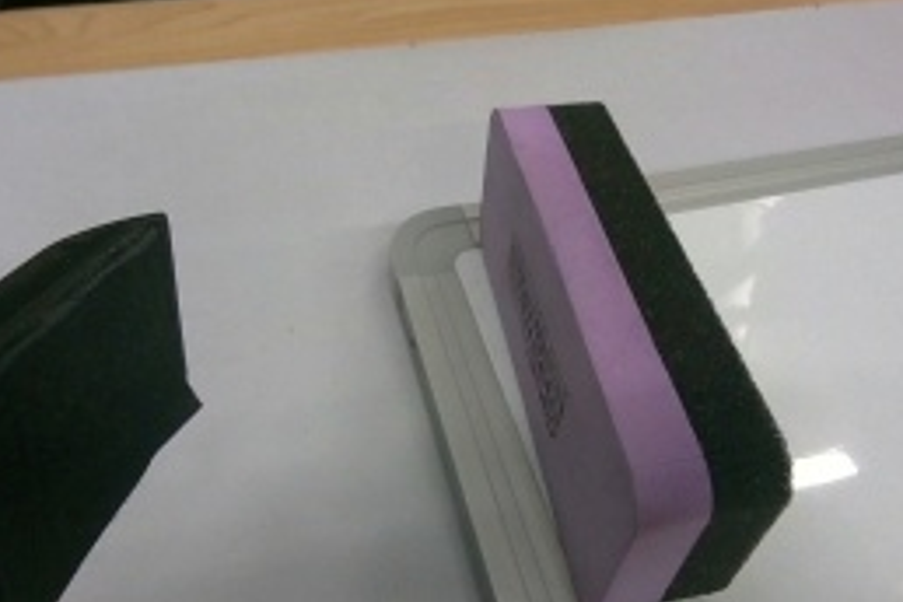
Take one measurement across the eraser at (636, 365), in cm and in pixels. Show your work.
Actual size: about 10.7 cm
Edges: (564, 107), (700, 592)
Size in the image = sqrt((700 - 564)^2 + (592 - 107)^2) = 504 px
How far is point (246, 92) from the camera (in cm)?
28.5
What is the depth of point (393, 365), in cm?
20.1
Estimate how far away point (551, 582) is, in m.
0.15
